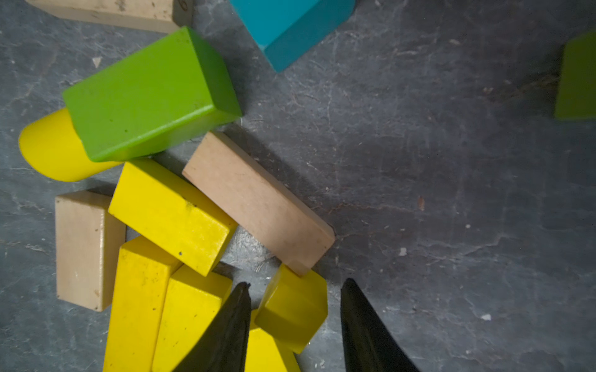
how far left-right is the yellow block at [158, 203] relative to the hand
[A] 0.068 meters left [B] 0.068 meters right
A
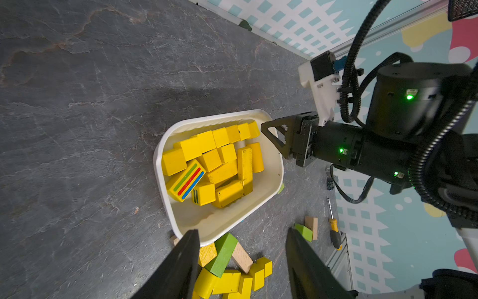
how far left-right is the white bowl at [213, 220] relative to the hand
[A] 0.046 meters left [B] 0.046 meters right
A
